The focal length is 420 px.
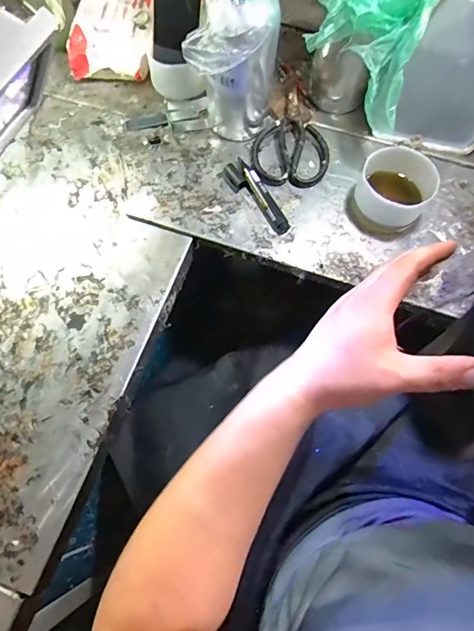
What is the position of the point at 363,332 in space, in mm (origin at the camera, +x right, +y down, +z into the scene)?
(87, 11, 285)

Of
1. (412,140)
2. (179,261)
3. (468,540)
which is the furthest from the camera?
(412,140)

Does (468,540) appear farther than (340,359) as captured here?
Yes

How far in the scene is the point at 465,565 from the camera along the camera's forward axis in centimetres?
34.4

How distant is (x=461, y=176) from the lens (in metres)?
0.604

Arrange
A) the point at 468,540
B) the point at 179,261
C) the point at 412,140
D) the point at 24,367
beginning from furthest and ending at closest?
the point at 412,140 → the point at 179,261 → the point at 24,367 → the point at 468,540

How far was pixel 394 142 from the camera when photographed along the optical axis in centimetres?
61.8

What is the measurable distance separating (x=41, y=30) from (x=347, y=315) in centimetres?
25.4

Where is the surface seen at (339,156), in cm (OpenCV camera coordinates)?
(14.6, -22.8, 59.7)

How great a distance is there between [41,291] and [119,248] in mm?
109

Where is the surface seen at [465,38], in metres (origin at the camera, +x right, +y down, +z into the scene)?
(0.277, -0.334, 0.504)

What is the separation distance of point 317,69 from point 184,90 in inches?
7.71

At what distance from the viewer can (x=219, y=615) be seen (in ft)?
0.946

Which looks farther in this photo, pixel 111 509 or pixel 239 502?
pixel 111 509

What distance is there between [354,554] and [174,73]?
2.091ft

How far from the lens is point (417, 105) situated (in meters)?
0.664

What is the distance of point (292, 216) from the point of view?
55.4 centimetres

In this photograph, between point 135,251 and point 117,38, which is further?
point 117,38

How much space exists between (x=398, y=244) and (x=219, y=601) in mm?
449

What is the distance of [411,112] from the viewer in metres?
0.684

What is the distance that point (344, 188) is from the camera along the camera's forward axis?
575 mm

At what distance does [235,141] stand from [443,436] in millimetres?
473

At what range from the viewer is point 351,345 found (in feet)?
0.936
